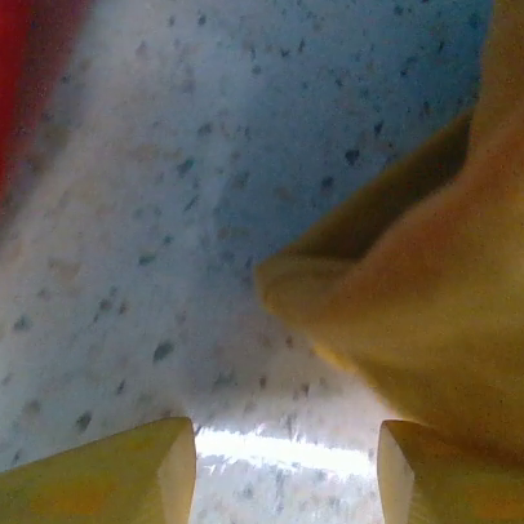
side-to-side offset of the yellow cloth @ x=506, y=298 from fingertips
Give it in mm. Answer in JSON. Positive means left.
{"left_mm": -33}

